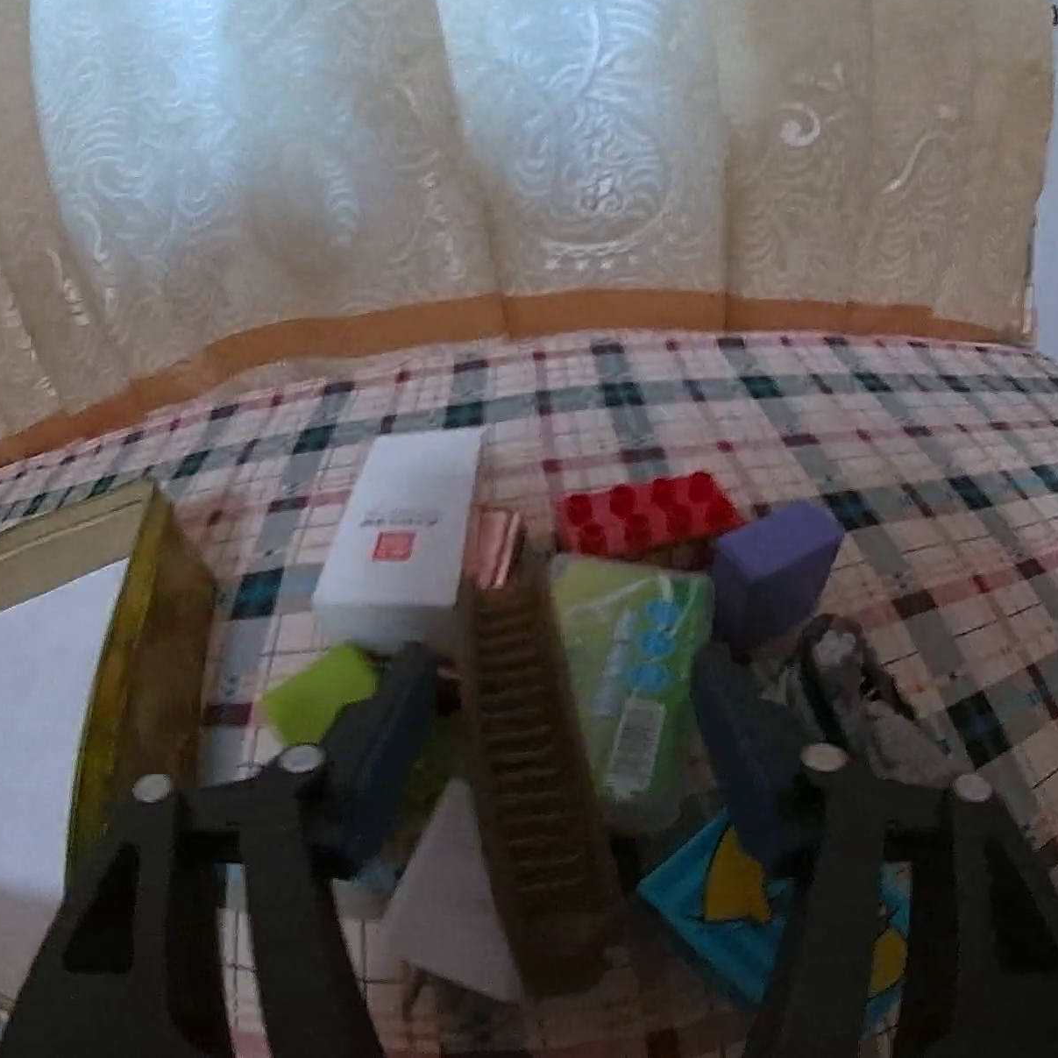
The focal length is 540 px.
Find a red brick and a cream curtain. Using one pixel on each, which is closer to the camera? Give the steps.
Red brick: pixel (648, 511), depth ≈ 18.9 cm
Cream curtain: pixel (490, 138), depth ≈ 24.5 cm
Comparison: 18.9 < 24.5
Closer to the camera: red brick
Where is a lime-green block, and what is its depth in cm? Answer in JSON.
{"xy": [315, 691], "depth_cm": 12.4}
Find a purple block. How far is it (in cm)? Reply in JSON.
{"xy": [775, 564], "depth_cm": 14.3}
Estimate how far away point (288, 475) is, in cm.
24.5
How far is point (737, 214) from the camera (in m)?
0.292
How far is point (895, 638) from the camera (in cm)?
16.0
